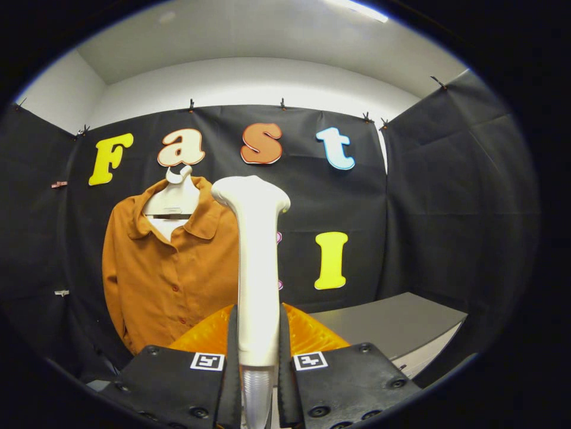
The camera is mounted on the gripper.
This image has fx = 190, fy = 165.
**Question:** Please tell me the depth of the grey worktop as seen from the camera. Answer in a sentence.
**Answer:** Measured from the camera, the grey worktop is 37.1 centimeters away.

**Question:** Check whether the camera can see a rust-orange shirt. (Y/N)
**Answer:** Y.

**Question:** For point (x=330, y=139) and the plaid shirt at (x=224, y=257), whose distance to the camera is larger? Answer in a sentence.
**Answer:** I don't see any plaid shirt in this image.

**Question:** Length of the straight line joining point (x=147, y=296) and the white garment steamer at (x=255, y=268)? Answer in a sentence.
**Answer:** Point (x=147, y=296) and the white garment steamer at (x=255, y=268) sit about 39.2 centimeters from each other.

